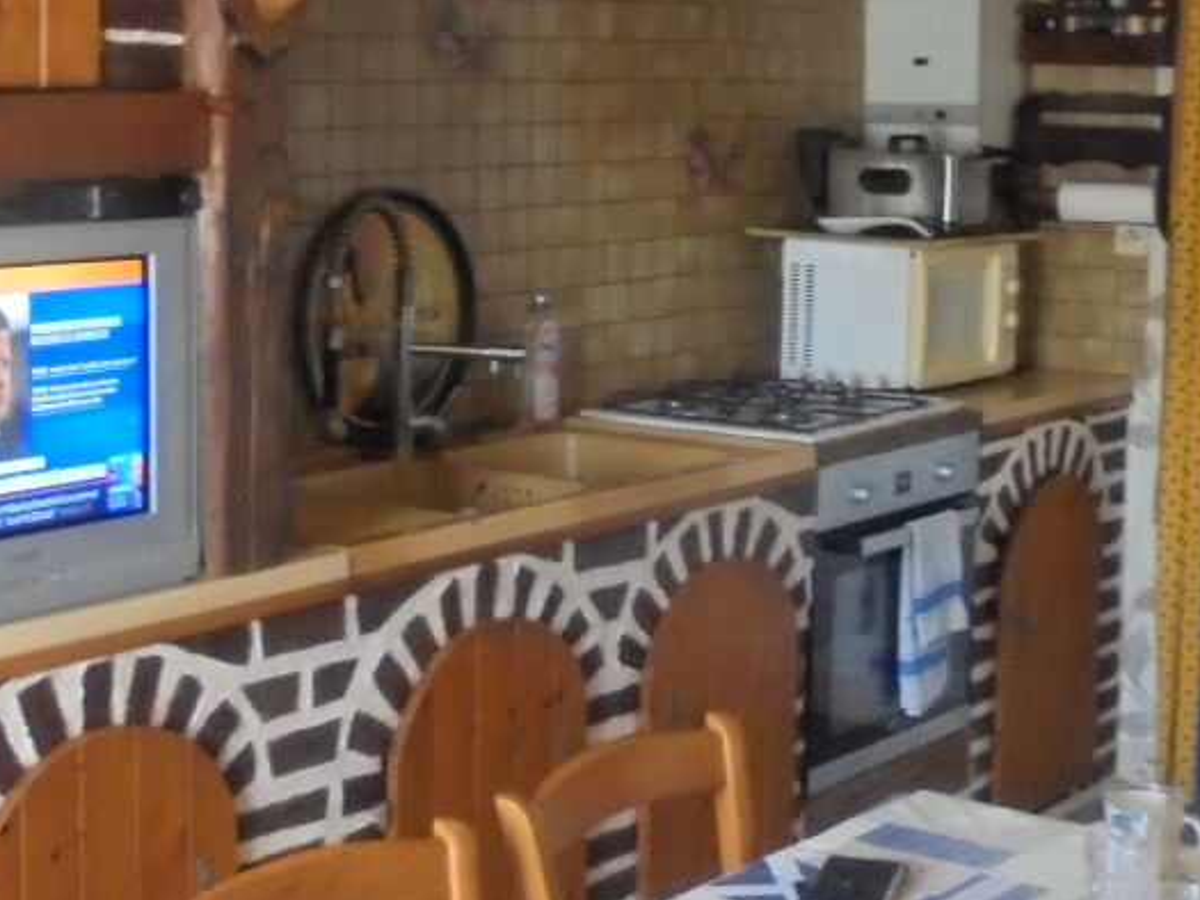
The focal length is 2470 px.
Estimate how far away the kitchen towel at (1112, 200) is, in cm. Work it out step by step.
Endpoints: (1053, 202), (1158, 203)
Physical size ≈ 22.4 cm
Size in pixels = sqrt((1158 - 1053)^2 + (203 - 202)^2) = 105 px
Distance = focal length * physical size / size in pixels = 2470 * 22.4 / 105 = 526.9 cm
